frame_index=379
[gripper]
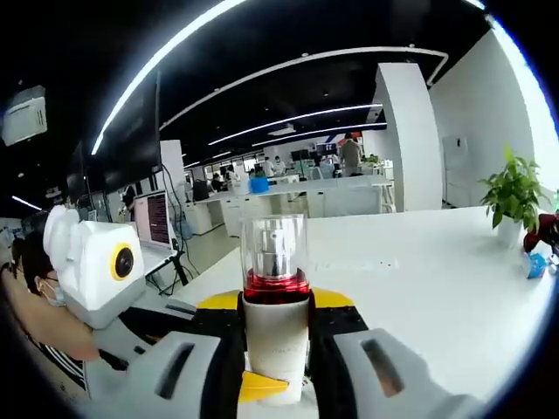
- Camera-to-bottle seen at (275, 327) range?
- 0.09 meters
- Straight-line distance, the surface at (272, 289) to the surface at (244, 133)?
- 5.54 meters
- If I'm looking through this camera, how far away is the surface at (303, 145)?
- 5.34 meters
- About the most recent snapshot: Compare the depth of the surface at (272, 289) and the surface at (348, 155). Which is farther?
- the surface at (348, 155)
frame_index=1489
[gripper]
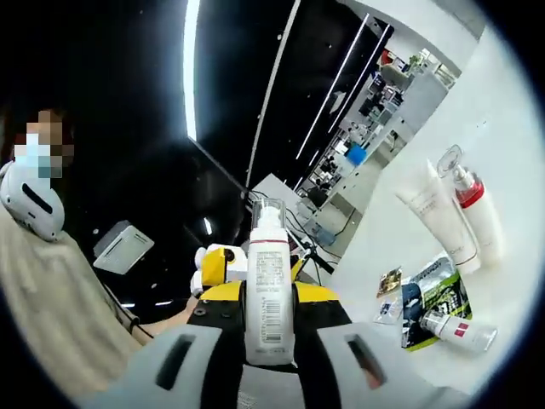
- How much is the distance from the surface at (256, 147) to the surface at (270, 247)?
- 3.97 meters
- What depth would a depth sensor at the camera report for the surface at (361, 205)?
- 2.84 meters
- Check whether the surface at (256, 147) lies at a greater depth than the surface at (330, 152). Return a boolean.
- false
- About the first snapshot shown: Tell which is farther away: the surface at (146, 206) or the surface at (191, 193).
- the surface at (191, 193)
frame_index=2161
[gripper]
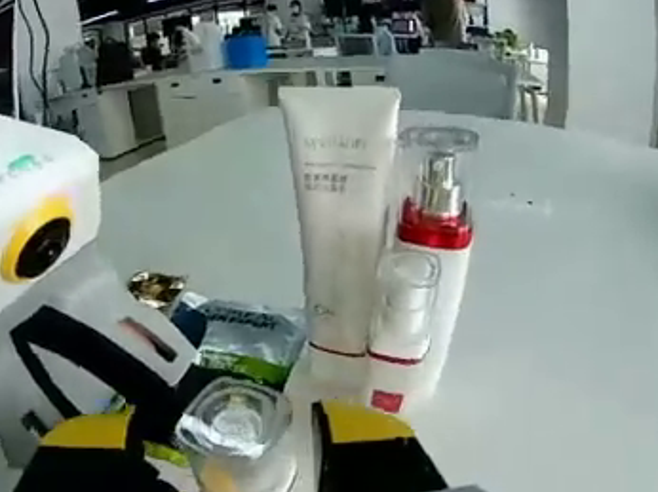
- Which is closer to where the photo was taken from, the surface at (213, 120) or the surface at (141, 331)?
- the surface at (141, 331)
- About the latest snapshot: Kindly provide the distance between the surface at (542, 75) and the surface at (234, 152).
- 4.56 meters
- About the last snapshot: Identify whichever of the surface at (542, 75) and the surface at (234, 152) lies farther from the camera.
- the surface at (542, 75)
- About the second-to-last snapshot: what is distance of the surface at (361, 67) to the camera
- 3.80 meters
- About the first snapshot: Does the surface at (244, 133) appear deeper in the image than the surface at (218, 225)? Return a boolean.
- true
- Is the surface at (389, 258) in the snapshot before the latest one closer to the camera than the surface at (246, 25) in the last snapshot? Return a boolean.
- true
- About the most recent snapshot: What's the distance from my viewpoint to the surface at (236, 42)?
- 2.59 meters
